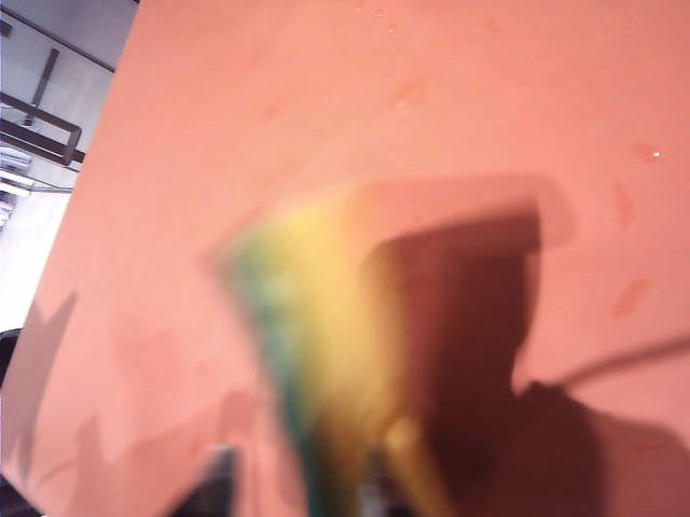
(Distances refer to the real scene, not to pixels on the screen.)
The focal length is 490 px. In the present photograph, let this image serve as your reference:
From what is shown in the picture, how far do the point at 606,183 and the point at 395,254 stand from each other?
0.078m

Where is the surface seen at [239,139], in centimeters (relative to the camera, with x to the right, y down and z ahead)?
(-6.7, -7.1, 29.5)

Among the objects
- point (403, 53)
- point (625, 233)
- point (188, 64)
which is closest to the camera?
point (625, 233)

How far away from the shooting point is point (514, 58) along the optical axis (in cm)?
18.6

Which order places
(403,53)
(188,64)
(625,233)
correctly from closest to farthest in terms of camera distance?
(625,233) < (403,53) < (188,64)

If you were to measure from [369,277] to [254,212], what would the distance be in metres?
0.093

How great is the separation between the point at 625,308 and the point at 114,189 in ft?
1.236

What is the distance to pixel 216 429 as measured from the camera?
0.759 feet

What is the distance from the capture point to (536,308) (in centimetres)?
15.3

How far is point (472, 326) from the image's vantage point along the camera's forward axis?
165 mm

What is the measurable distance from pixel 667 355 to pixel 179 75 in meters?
0.366

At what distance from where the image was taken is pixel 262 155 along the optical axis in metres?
0.274

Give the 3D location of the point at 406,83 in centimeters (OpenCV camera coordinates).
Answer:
(2.5, -7.7, 21.8)

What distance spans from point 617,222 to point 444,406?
0.258 ft

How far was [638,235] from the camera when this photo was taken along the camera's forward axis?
0.141m

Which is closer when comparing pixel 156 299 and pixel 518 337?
pixel 518 337

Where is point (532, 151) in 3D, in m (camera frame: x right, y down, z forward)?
(0.063, -0.037, 0.170)

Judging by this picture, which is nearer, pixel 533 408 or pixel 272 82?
pixel 533 408

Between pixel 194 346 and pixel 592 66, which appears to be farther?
pixel 194 346

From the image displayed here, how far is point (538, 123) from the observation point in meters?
0.172

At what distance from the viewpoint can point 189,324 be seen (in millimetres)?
271

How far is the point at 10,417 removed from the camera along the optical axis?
1.303 ft

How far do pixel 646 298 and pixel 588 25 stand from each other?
3.89 inches
